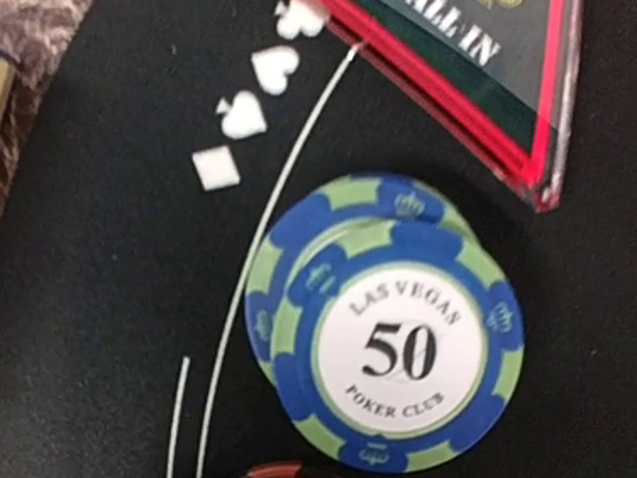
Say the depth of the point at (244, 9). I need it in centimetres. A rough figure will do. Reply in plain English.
The camera is separated from the point at (244, 9) by 10 centimetres.
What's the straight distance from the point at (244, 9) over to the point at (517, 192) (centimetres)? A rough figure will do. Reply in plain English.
As the crow flies, the point at (244, 9) to the point at (517, 192) is 6 centimetres.
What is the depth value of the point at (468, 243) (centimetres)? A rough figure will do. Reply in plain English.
The point at (468, 243) is at a depth of 9 centimetres.
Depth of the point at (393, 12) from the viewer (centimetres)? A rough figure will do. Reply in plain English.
The point at (393, 12) sits 10 centimetres from the camera.
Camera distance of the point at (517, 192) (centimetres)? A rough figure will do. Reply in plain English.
From the lens, the point at (517, 192) is about 10 centimetres away.
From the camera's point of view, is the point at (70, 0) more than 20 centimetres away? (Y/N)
N
